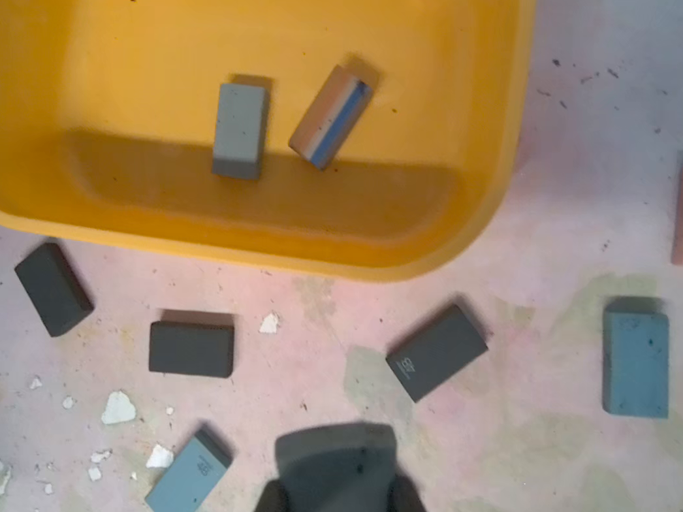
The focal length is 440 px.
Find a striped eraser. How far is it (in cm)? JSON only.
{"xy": [324, 128], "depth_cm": 21.4}
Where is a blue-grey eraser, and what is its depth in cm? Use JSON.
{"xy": [637, 332], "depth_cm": 20.2}
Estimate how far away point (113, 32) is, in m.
0.25
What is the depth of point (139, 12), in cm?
24.8
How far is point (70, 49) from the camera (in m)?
0.25
